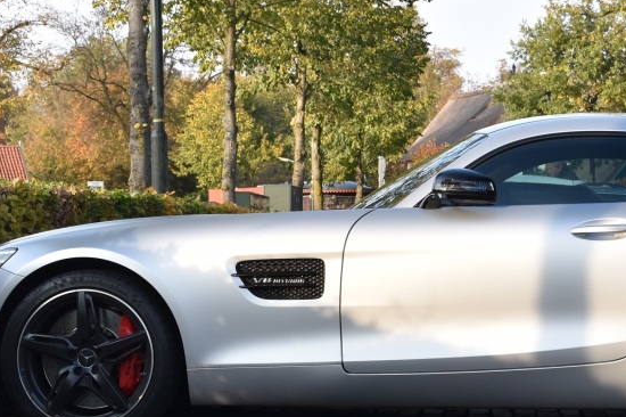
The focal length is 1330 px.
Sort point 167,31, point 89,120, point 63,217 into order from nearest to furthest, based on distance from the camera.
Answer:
point 63,217 < point 167,31 < point 89,120

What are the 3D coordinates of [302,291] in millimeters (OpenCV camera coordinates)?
(-46, 361, 5840)

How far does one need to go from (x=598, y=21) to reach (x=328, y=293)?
161 feet

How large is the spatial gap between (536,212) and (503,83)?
5729cm

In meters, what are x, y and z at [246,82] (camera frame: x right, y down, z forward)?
(-2.16, -4.13, 44.77)

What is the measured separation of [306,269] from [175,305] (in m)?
0.60

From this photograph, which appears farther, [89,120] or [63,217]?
[89,120]

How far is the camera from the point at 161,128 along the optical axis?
1914 cm

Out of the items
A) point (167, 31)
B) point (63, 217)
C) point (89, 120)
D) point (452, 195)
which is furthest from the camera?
point (89, 120)

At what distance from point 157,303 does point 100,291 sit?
25cm

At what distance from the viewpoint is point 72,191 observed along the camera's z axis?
1080 centimetres

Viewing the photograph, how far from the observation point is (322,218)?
6.03m

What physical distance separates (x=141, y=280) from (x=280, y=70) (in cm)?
3255

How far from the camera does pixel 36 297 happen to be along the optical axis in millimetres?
6083

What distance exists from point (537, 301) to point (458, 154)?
2.73 ft

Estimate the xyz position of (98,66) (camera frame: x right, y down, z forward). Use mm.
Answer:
(-8077, -5331, 52005)

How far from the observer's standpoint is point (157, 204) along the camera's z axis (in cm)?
1506

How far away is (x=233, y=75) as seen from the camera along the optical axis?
117ft

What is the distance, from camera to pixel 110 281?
602cm

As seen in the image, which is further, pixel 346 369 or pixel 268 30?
pixel 268 30

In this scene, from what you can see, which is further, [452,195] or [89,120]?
[89,120]

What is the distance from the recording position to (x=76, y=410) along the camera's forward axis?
6.07 meters

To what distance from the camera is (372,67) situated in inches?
1543
